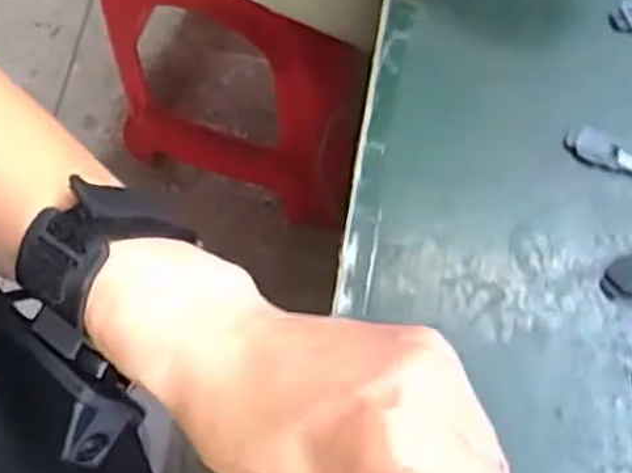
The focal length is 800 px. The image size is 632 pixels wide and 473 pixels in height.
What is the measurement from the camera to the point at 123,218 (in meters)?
0.268

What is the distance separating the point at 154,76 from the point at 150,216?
102.7 cm

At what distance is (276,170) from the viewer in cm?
95.6

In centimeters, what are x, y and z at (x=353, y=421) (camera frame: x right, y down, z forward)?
(1.0, 4.9, 21.2)

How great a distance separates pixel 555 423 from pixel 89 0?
3.826ft

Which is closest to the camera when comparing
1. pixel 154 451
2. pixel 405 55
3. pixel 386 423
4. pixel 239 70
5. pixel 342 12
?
pixel 386 423

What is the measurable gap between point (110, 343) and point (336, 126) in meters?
0.661

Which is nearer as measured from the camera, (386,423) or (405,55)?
(386,423)

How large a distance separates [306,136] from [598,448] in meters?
0.652

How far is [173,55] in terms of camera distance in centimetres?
122.7

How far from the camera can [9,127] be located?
0.304 metres

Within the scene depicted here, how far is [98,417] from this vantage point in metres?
0.278

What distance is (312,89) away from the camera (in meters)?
0.863

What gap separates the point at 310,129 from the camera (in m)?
0.904

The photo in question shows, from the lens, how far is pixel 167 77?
1.240 meters

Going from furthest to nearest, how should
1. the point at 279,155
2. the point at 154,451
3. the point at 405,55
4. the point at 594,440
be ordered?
the point at 279,155, the point at 154,451, the point at 405,55, the point at 594,440

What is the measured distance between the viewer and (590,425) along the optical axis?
306 mm

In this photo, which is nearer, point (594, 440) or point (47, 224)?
point (47, 224)

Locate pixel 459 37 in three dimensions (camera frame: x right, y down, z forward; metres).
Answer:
(0.066, -0.091, 0.368)

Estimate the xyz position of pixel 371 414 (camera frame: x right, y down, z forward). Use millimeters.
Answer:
(14, 47, 209)

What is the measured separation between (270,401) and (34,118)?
15.7 cm

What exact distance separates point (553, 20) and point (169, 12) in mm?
938

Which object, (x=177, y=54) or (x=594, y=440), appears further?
(x=177, y=54)
